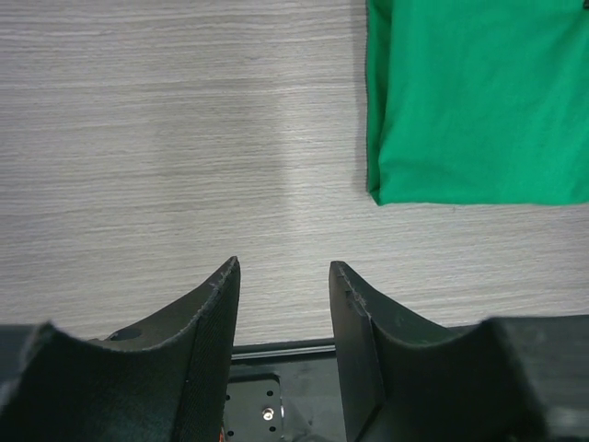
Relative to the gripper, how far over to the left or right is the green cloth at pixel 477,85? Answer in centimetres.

Roughly 15.5 centimetres right.

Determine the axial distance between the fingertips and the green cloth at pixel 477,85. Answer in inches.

The green cloth at pixel 477,85 is 7.6 inches ahead.

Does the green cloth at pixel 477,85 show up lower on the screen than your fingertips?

No.

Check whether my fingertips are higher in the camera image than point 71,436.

Yes.

